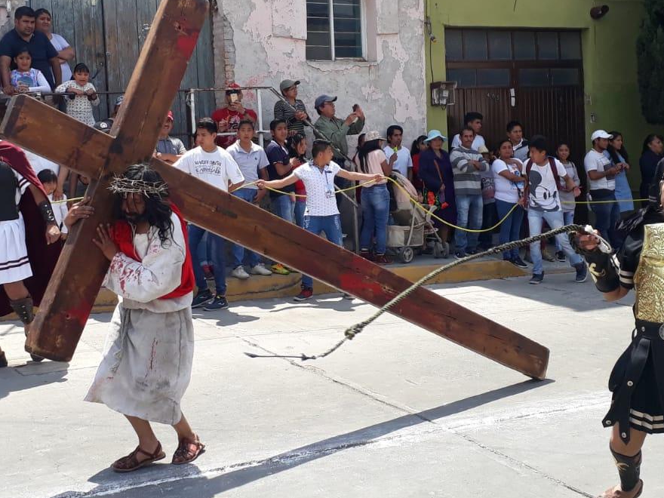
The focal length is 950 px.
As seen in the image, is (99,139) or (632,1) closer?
(99,139)

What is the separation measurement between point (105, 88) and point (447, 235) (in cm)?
498

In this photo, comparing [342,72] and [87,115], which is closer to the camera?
[87,115]

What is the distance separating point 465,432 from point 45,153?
2.81 metres

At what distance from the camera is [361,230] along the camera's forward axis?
12.1m

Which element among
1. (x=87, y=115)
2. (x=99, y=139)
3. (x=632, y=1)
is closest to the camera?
(x=99, y=139)

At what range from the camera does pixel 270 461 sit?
501cm

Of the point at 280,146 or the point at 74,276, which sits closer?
the point at 74,276

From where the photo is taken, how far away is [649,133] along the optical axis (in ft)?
54.3

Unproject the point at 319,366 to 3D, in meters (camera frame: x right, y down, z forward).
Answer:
(-0.10, 0.87, 7.14)

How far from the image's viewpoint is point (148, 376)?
4749 millimetres

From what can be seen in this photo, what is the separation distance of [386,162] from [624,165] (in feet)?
11.3

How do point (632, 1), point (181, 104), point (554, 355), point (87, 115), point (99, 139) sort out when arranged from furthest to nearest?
1. point (632, 1)
2. point (181, 104)
3. point (87, 115)
4. point (554, 355)
5. point (99, 139)

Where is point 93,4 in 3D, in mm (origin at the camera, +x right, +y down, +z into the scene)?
(-3189, -3265, 12350)

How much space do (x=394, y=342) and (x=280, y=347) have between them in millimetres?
955

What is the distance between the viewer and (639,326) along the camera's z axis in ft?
13.5

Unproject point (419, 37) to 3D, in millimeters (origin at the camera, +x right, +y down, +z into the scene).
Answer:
(1310, -3153, 13975)

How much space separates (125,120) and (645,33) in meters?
13.0

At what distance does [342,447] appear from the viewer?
5236mm

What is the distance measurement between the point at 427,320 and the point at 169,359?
1.70 metres

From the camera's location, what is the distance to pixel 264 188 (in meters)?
10.4

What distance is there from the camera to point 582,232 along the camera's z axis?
4085 mm

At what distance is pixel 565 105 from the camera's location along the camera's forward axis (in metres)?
15.8
